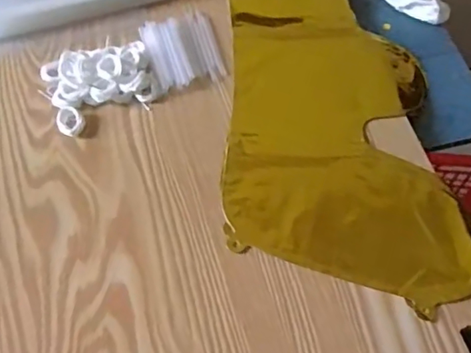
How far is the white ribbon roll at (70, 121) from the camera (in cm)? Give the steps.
Opposite edges: (70, 106), (70, 136)
Actual size ≈ 2.8 cm
Size in the image = 136 - 106 = 30 px
Focal length ≈ 530 px
Distance = focal length * actual size / size in the image = 530 * 2.8 / 30 = 49.5 cm
